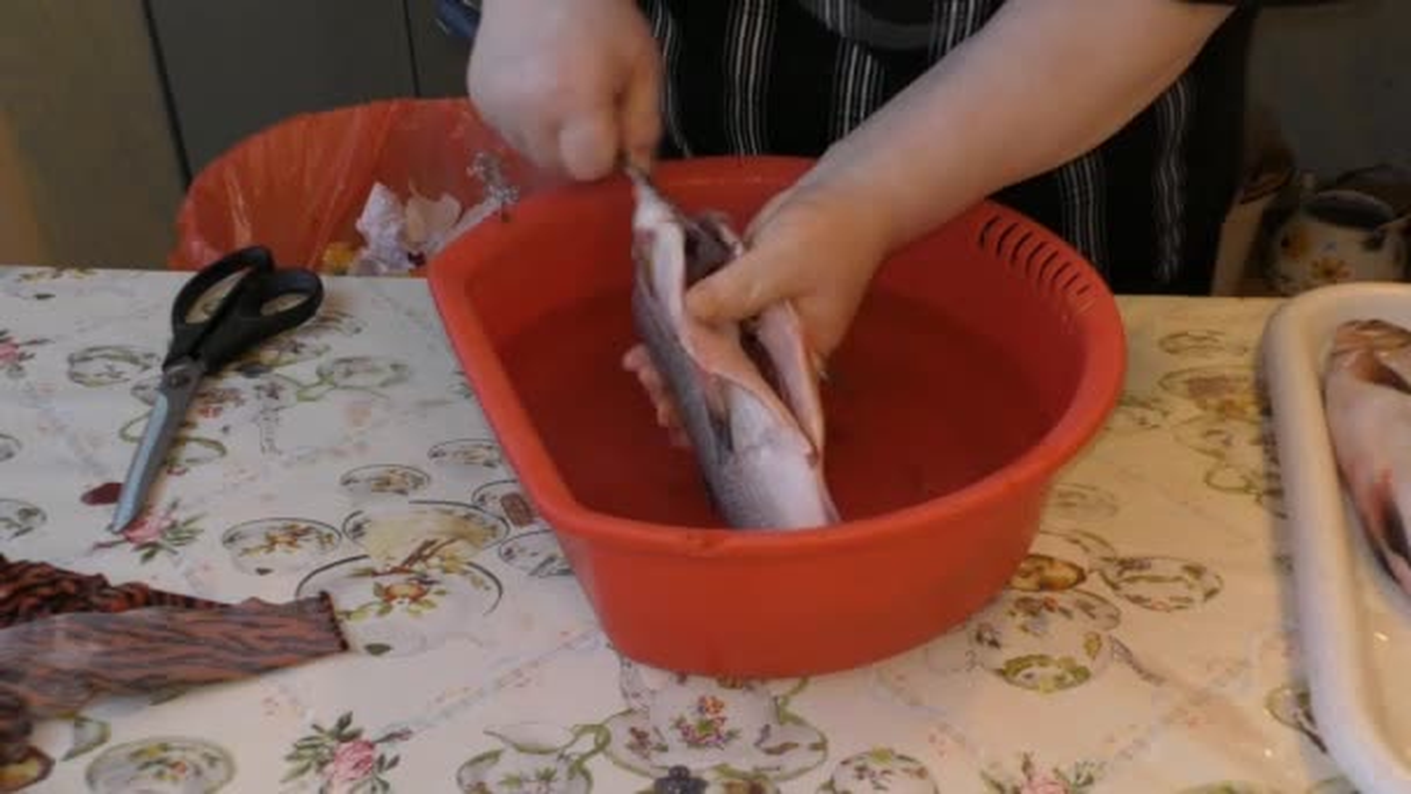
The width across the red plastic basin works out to 32.8 centimetres.
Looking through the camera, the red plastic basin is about 114.0 centimetres away.
